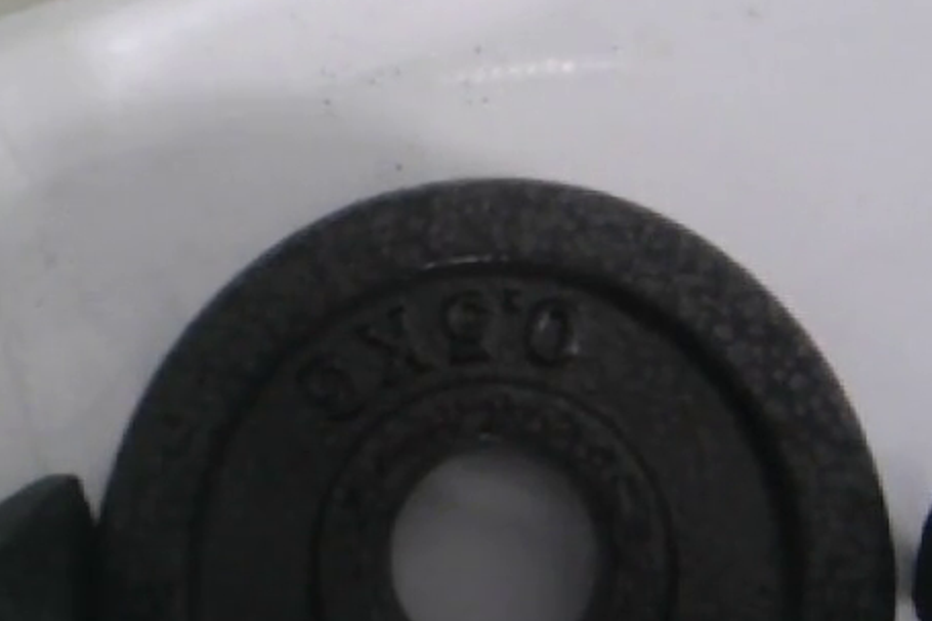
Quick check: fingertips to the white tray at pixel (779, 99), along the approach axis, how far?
~3.0 centimeters
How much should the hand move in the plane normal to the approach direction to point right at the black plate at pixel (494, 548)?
left: 0.3 centimeters and up: 0.2 centimeters
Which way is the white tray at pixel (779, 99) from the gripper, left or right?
right
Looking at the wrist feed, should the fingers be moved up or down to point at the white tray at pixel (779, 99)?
up
